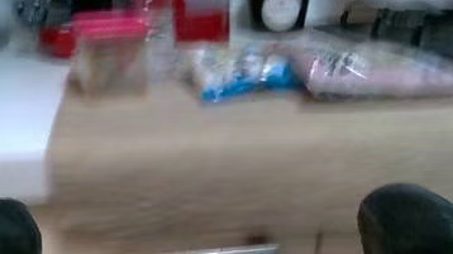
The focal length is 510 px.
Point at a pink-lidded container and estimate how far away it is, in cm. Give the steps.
Location: (110, 37)
Opposite edges: (76, 53), (144, 53)
Apparent size = 144 - 76 = 68 px
Actual size ≈ 5.8 cm
Distance = focal length · actual size / apparent size = 510 · 5.8 / 68 = 43.5 cm
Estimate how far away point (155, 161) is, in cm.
32.8
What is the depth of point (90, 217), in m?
0.346
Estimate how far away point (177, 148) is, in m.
0.328
